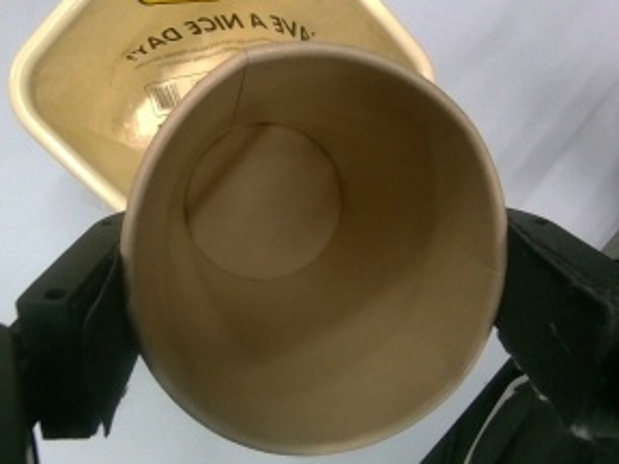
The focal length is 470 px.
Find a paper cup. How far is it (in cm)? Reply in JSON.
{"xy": [312, 239], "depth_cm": 15.6}
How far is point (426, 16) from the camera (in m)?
0.38
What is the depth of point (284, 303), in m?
0.13
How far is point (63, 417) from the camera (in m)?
0.07
